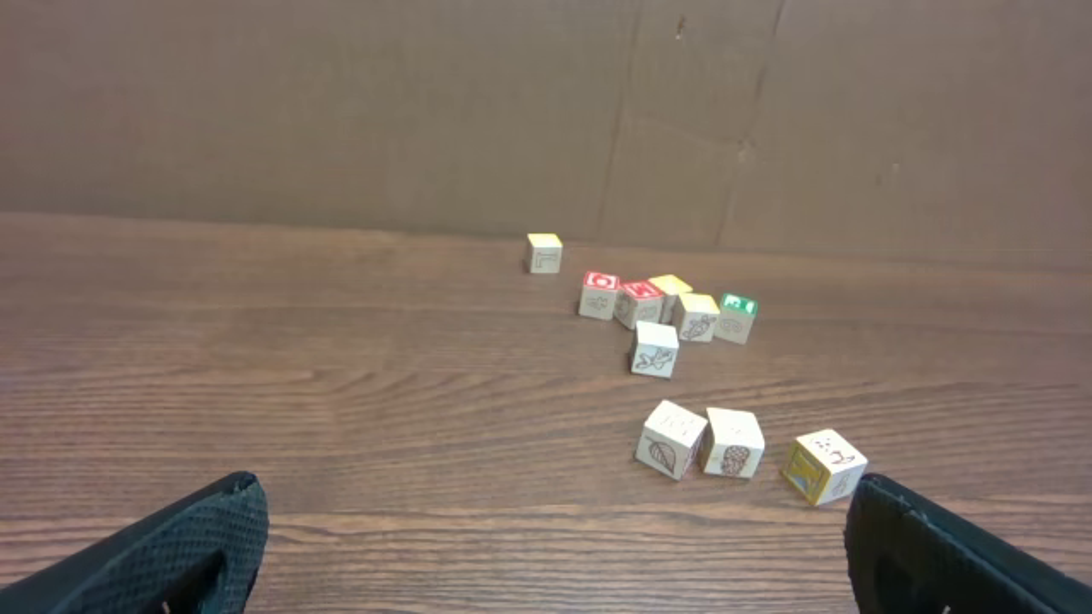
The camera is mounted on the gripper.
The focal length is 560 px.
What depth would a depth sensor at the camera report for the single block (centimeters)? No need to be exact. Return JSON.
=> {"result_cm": 41}
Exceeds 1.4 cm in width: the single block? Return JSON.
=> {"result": true}
